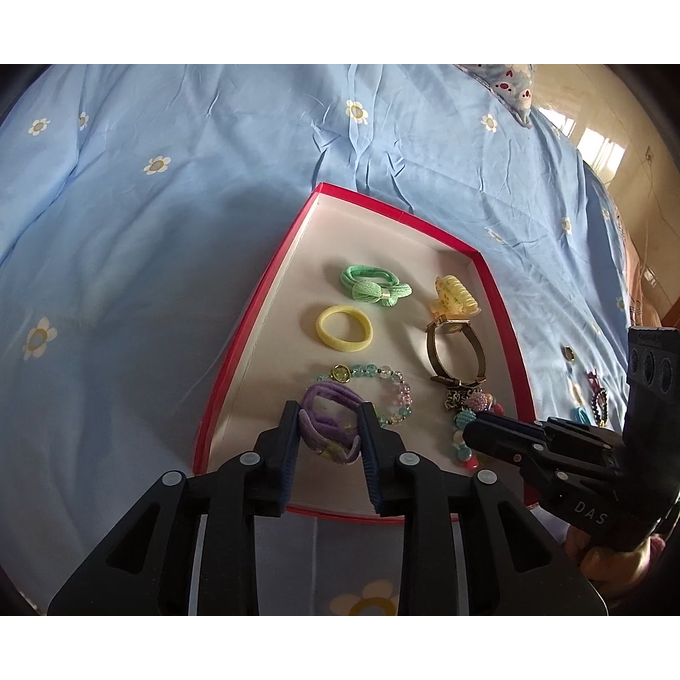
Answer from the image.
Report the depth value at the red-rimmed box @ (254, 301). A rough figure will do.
Approx. 133 millimetres.
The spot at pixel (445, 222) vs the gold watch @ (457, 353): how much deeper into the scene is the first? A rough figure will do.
Approx. 135 millimetres.
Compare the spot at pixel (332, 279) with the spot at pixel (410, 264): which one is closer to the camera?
The spot at pixel (332, 279).
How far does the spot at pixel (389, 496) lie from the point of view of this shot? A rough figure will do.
Approx. 66 millimetres.
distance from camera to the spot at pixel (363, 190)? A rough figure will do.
Approx. 339 millimetres.
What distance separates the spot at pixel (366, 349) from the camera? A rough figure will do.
Approx. 170 millimetres.
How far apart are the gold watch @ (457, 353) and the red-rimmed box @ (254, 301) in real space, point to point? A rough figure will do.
Approx. 158 millimetres.
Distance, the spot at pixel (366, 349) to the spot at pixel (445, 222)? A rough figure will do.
Approx. 283 millimetres.
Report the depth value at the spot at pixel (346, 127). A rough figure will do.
Approx. 306 millimetres.
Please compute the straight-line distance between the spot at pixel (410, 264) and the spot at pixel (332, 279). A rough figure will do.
Approx. 97 millimetres.
